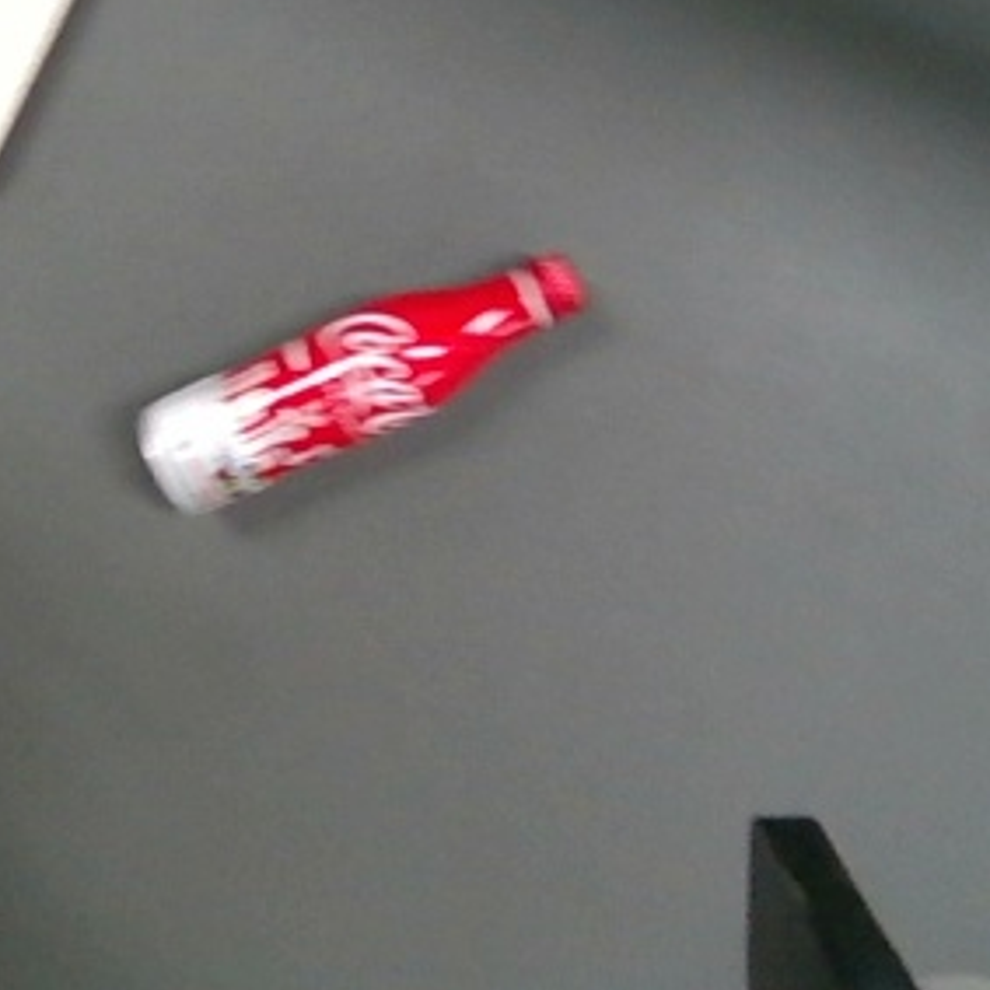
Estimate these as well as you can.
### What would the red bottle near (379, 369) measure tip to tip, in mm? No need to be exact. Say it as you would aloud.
One hundred ninety-three millimetres.

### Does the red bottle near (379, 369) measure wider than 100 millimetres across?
No.

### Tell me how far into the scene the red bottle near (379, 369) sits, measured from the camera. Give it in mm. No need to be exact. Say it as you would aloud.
Five hundred fifty-one millimetres.

